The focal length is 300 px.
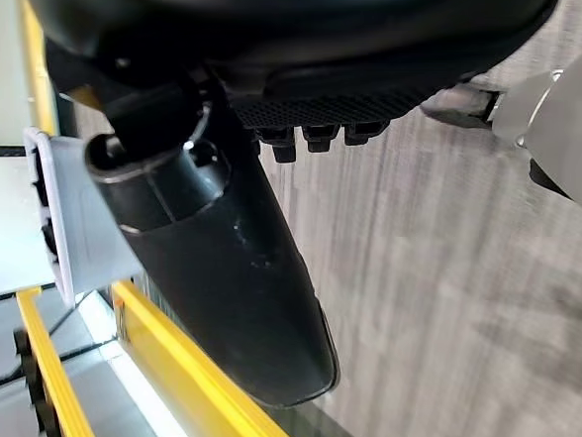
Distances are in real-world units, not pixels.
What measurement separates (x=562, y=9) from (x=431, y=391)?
2.529 ft

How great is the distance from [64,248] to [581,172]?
111.3cm

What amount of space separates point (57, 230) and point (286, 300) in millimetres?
1038

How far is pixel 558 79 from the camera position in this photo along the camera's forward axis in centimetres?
27.9

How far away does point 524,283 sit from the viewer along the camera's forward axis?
1.806 ft

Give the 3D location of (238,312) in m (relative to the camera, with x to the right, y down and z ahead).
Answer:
(-0.013, 0.023, 0.071)

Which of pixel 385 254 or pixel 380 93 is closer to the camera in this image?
pixel 380 93

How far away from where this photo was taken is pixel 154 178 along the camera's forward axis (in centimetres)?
5.6

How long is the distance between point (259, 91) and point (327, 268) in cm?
83.5

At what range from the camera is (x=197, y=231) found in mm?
61

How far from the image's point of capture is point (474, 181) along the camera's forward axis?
0.584m

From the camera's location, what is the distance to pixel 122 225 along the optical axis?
6.1cm

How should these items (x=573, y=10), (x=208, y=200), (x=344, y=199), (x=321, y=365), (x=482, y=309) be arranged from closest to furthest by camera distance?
(x=208, y=200) < (x=321, y=365) < (x=573, y=10) < (x=482, y=309) < (x=344, y=199)

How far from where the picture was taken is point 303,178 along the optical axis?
903 millimetres

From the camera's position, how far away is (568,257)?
503 millimetres

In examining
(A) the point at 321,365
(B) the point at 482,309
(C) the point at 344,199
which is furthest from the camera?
(C) the point at 344,199

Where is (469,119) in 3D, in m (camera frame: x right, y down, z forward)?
(0.318, -0.176, 0.545)

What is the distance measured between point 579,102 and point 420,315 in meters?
0.567

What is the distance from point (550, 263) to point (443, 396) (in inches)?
14.85

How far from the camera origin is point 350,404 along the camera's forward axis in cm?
85.7

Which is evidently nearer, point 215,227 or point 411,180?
point 215,227

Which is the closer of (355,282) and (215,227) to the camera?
(215,227)

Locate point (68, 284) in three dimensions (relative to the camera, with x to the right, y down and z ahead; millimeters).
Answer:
(-692, 206, 916)
